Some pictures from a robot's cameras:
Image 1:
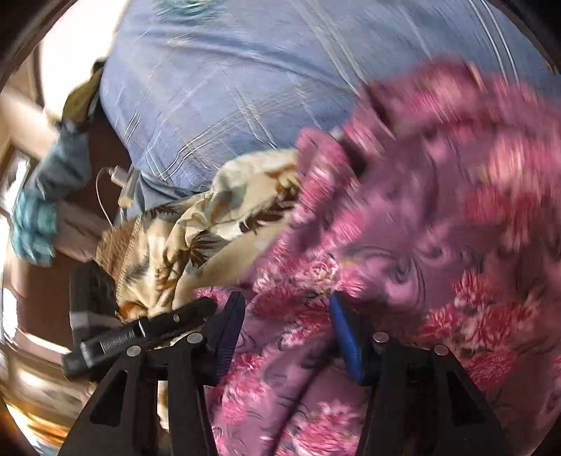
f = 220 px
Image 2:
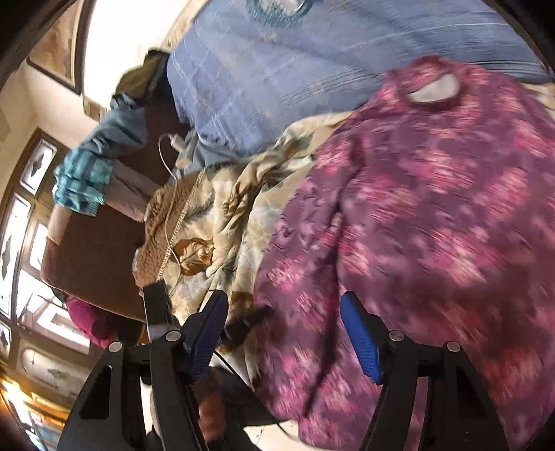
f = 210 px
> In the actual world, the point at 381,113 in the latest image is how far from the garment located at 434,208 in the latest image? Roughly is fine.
Roughly 171 millimetres in a straight line.
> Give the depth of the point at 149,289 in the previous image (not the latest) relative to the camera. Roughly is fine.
Roughly 347 millimetres.
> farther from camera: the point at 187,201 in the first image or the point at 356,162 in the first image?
I think the point at 187,201 in the first image.
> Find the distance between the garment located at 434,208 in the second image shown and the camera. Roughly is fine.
Estimated at 178 millimetres.
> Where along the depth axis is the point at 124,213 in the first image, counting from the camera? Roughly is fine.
Around 477 millimetres.
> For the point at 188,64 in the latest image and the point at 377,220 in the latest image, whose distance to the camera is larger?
The point at 188,64 in the latest image, by depth.
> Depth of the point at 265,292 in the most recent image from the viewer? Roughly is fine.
279 millimetres from the camera.
